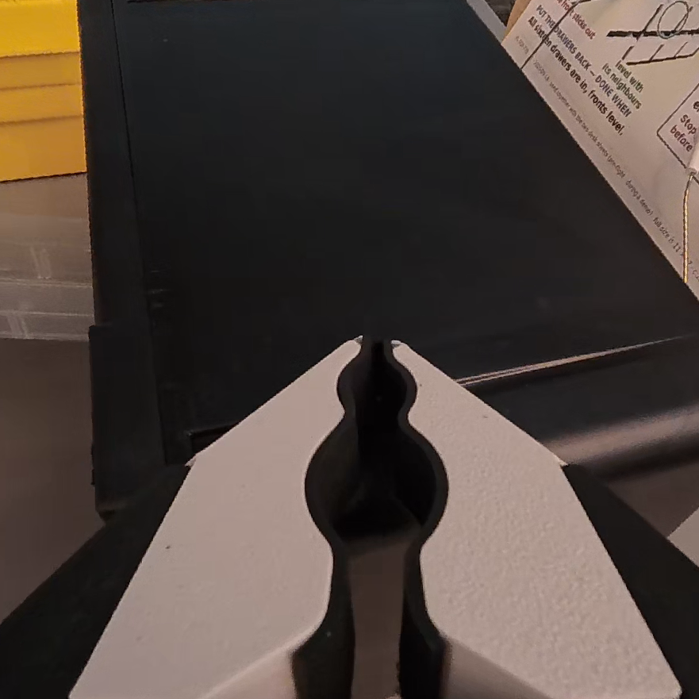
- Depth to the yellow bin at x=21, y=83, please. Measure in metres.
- about 0.480 m
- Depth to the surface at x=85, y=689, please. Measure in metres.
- about 0.065 m
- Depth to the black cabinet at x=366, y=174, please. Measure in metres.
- about 0.205 m
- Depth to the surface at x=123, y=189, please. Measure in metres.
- about 0.197 m
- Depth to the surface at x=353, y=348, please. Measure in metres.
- about 0.126 m
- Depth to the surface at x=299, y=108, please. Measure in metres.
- about 0.228 m
